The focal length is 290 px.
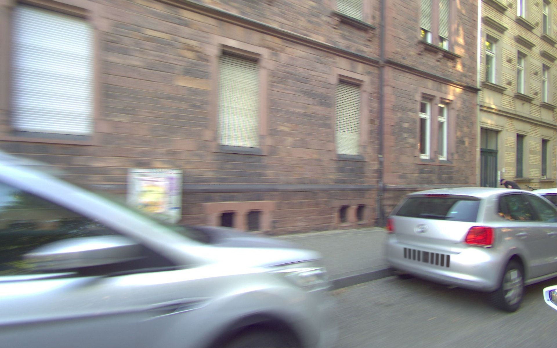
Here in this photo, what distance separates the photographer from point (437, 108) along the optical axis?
10440mm

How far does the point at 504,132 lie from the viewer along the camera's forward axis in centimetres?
1247

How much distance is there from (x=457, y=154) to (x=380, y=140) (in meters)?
3.94

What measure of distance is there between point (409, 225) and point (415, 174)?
5.63 m

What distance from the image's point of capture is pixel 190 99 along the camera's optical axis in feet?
18.7

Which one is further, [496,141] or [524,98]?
[524,98]

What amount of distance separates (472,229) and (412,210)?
34.6 inches

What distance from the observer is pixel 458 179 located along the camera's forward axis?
33.9 feet

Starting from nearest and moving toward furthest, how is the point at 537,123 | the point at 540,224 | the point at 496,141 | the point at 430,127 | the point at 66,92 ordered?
the point at 540,224 → the point at 66,92 → the point at 430,127 → the point at 496,141 → the point at 537,123

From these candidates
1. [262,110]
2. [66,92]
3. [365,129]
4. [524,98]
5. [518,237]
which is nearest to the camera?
[518,237]

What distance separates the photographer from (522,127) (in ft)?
44.1

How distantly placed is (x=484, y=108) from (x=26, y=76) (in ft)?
46.0

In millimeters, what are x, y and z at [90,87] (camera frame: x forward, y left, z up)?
(4841, 3229, 1447)

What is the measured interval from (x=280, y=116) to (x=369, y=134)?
296 cm

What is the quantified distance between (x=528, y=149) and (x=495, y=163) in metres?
3.42

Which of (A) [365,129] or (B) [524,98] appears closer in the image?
(A) [365,129]

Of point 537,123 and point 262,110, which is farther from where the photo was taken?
point 537,123

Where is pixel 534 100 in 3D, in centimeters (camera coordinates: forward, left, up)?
(1408, -1253, 357)

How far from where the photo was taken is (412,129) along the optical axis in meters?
8.87

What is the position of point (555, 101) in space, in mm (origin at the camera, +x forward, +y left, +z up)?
(15240, -14680, 3806)

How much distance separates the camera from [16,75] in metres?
4.48

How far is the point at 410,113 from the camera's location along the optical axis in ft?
28.9

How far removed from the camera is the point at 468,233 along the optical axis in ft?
11.3
